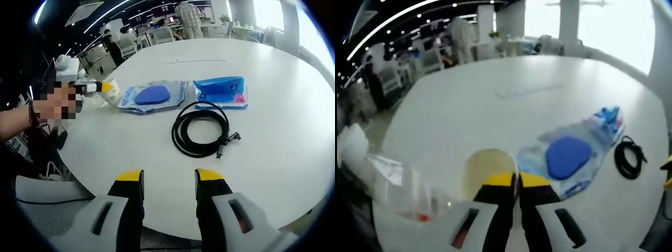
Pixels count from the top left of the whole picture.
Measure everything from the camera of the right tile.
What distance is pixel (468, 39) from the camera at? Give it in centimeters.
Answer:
181.5 cm, roughly.
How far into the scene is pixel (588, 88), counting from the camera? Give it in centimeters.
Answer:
42.2 cm from the camera.
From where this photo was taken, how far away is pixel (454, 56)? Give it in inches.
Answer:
The camera is 80.4 in from pixel (454, 56).
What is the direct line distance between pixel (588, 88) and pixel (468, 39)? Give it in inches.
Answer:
It's about 91.6 in.
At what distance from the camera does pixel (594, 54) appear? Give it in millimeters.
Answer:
Around 1608 mm.
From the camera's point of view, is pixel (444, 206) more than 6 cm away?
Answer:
yes
